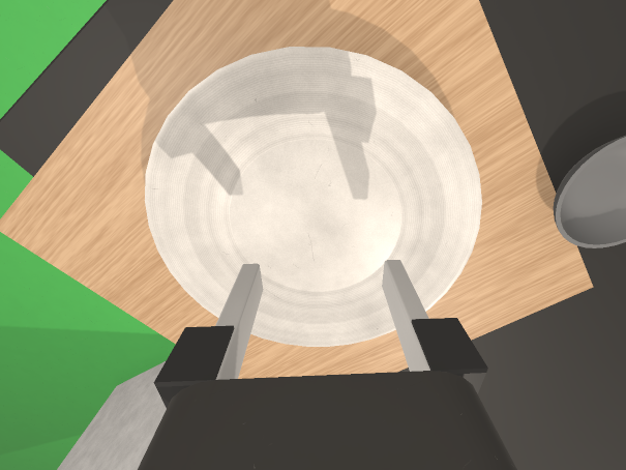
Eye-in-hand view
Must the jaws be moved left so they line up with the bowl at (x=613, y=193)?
No
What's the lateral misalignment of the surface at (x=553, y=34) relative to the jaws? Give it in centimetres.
13.2 cm right
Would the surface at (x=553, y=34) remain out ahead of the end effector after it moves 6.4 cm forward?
No
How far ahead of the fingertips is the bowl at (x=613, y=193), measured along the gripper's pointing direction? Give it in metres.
0.039 m
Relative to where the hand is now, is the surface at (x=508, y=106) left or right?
Right
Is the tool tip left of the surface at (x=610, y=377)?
Yes
